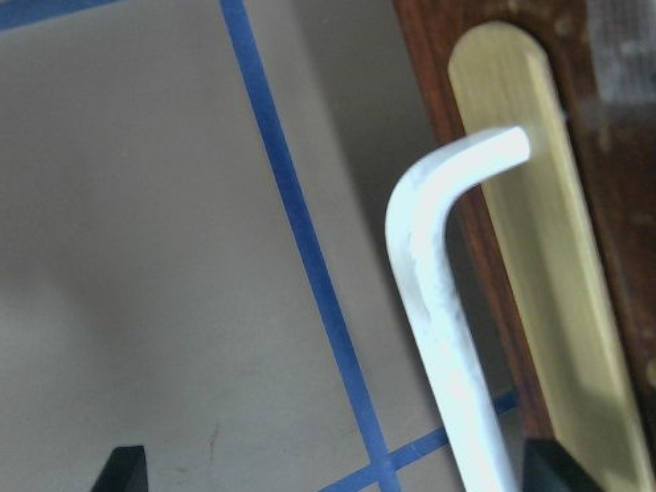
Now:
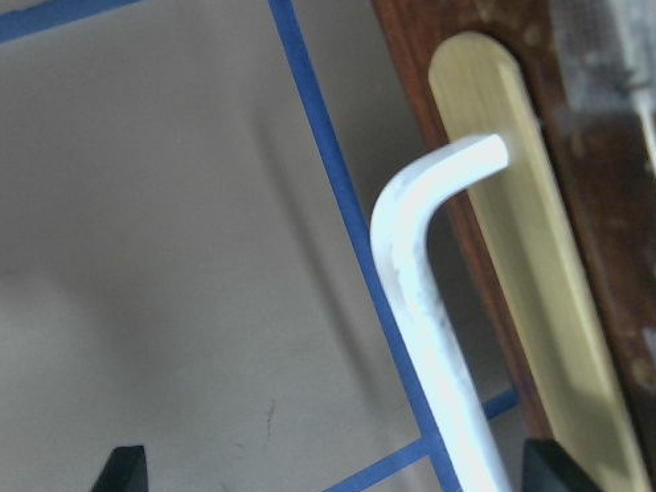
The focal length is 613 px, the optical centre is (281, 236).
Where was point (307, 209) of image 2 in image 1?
[258, 228]
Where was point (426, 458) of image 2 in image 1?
[374, 485]
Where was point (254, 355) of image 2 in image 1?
[198, 376]
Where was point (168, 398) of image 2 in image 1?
[106, 419]
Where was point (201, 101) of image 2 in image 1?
[150, 113]
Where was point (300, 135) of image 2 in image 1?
[253, 152]
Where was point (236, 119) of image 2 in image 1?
[186, 133]
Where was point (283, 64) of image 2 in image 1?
[237, 78]
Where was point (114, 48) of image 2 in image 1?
[59, 56]
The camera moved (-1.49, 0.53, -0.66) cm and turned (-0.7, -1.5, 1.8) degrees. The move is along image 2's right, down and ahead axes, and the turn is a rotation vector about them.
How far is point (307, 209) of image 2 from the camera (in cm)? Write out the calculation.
Match in image 1: (258, 228)
Lens distortion: small
With the camera's turn undone = (258, 228) rotated by (0.7, 1.5, -1.8) degrees = (274, 221)
Parallax in x = 274 - 307 = -33 px
Pixels from centre = 274 - 281 = -7 px
Depth = (focal length * move right - pixels from centre * move ahead) / parallax = (613 * (-1.49) - (-7) * (-0.66)) / (-33) = (-913.37 - 4.62) / (-33) = -917.99 / (-33) = 27.8 cm
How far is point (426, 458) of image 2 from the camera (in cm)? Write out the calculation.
Match in image 1: (374, 485)
Lens distortion: small
With the camera's turn undone = (374, 485) rotated by (0.7, 1.5, -1.8) degrees = (398, 474)
Parallax in x = 398 - 426 = -28 px
Pixels from centre = 398 - 281 = 117 px
Depth = (focal length * move right - pixels from centre * move ahead) / parallax = (613 * (-1.49) - 117 * (-0.66)) / (-28) = (-913.37 - (-77.22)) / (-28) = -836.15 / (-28) = 29.9 cm
